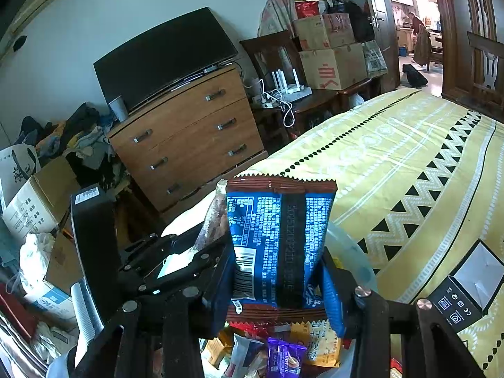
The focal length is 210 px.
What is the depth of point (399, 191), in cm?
47.1
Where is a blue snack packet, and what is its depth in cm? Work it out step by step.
Pixel: (281, 241)
Endpoints: (231, 238), (323, 245)
Apparent size = sqrt((323 - 231)**2 + (245 - 238)**2) = 92 px
Real size ~ 4.4 cm
Depth = focal length * real size / apparent size = 210 * 4.4 / 92 = 10.0 cm
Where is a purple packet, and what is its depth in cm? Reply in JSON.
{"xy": [286, 366], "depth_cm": 19.3}
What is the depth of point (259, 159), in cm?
129.8
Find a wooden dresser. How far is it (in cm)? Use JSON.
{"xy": [194, 140], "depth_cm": 103.5}
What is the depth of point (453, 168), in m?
0.467
